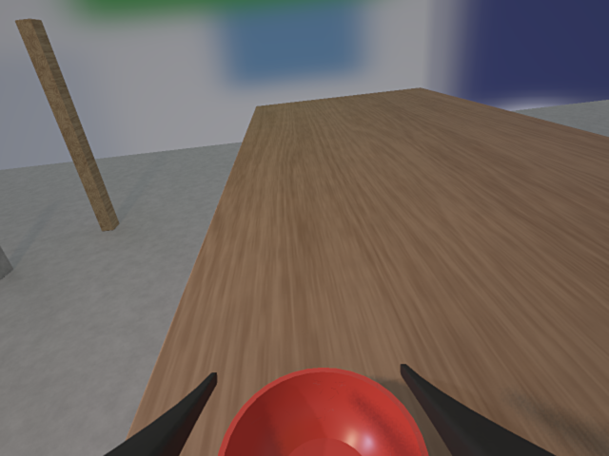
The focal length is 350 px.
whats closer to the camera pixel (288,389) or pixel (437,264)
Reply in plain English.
Pixel (288,389) is closest.
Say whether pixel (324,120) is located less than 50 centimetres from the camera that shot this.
No.
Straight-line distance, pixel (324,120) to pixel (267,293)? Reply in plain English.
Around 78.7 centimetres.
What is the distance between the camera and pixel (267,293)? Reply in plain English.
Somewhere near 31.1 centimetres.
